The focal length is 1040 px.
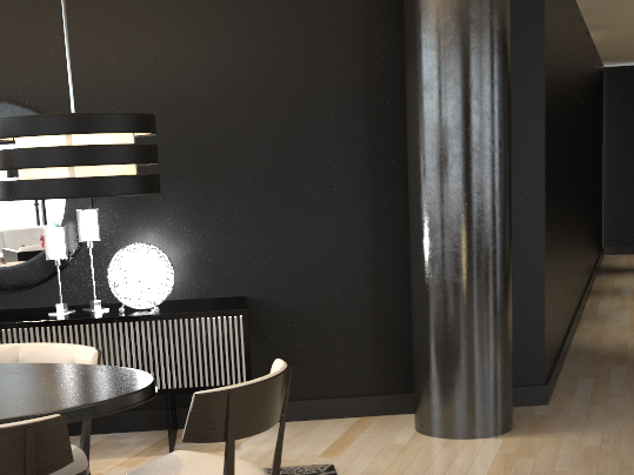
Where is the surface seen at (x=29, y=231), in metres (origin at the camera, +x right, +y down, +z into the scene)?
(-1.62, -0.03, 5.91)

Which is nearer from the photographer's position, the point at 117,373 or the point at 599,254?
the point at 117,373

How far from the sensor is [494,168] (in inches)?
216

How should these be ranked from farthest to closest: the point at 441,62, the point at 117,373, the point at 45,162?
the point at 441,62, the point at 117,373, the point at 45,162

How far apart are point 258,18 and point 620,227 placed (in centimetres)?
1094

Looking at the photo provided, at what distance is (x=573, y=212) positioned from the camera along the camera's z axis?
8.83 m

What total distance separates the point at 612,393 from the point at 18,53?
406cm

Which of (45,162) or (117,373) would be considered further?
(117,373)

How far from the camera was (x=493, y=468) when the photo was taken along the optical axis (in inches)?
196

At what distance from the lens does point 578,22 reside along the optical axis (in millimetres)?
9235

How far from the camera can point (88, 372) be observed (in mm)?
3838

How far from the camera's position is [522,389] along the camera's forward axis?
6.23 m

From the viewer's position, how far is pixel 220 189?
6012 millimetres

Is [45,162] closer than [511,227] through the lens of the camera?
Yes

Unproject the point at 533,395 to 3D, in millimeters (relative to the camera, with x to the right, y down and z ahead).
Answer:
(1314, 956, 6237)

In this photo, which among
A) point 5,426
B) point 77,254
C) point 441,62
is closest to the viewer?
point 5,426

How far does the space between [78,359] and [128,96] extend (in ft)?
7.02

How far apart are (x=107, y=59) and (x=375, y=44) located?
4.91ft

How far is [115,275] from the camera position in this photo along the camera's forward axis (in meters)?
5.47

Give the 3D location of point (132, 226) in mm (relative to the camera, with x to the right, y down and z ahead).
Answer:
(-1052, -59, 5978)

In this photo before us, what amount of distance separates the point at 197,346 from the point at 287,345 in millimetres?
797

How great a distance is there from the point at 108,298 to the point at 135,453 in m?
0.95

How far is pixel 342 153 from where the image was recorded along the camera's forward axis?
6.07 m
